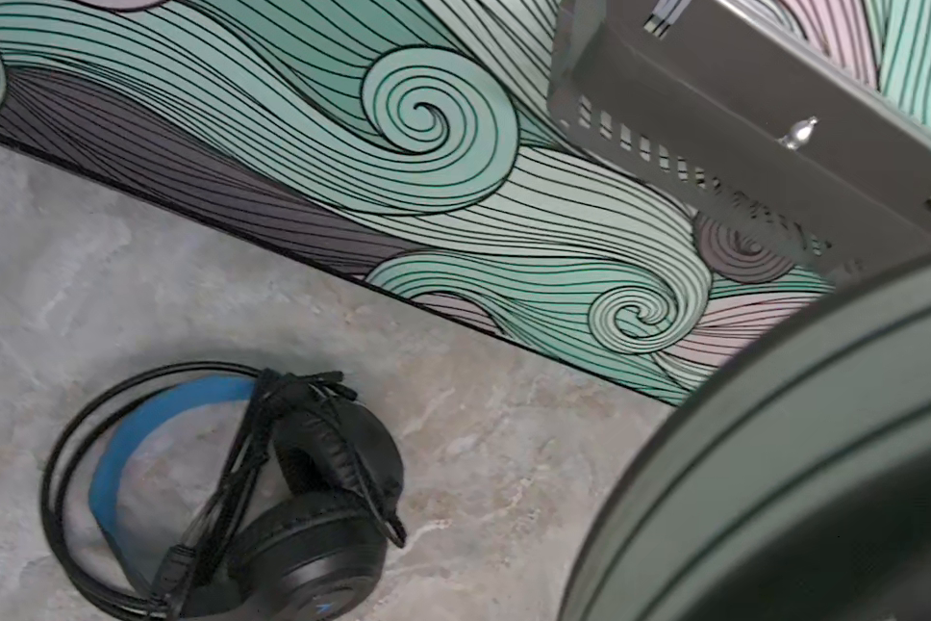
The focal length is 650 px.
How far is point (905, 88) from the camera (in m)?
0.50
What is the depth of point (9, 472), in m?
0.43
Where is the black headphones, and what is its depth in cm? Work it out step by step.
Position in the image: (276, 573)
Opposite edges: (40, 505), (400, 493)
Size in pixels = sqrt((400 - 40)^2 + (505 - 493)^2) = 360 px
Physical size: about 23.2 cm
Distance from the camera = focal length * physical size / size in pixels = 650 * 23.2 / 360 = 41.9 cm
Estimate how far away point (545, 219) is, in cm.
62.0
